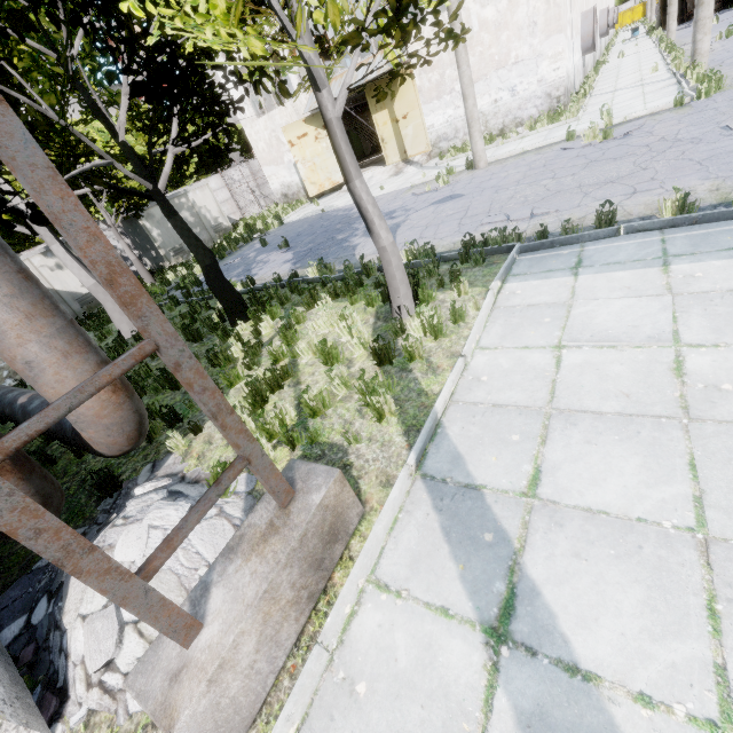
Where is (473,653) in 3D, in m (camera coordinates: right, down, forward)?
(0.65, 1.74, 2.22)

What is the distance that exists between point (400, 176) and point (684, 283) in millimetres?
17286

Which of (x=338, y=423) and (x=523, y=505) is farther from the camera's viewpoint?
(x=338, y=423)

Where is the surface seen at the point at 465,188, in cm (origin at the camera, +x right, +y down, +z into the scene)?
(321, -577, 1187)

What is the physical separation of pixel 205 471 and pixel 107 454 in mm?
1158

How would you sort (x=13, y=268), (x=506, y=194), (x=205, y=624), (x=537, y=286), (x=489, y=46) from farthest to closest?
(x=489, y=46) → (x=506, y=194) → (x=537, y=286) → (x=13, y=268) → (x=205, y=624)

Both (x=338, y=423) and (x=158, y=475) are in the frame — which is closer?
(x=338, y=423)

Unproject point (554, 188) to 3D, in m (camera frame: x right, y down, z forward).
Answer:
(4.46, -4.22, 8.68)

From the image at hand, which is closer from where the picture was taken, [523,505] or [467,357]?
[523,505]

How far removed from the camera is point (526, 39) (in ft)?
50.7

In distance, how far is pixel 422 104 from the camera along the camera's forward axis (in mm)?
18703

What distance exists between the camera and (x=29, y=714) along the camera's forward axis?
2.76 m

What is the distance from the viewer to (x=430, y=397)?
13.9 feet

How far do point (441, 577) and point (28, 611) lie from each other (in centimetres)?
433

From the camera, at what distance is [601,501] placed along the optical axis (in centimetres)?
266

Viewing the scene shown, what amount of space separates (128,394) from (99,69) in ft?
28.1

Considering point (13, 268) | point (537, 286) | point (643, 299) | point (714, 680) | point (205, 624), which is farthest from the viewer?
point (537, 286)

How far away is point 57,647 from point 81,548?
2.40 m

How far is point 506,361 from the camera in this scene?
4281 millimetres

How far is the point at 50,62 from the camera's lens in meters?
7.25

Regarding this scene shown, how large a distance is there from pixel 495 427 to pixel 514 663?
1.87m

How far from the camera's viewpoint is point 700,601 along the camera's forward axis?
205cm

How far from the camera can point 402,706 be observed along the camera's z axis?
2145 millimetres
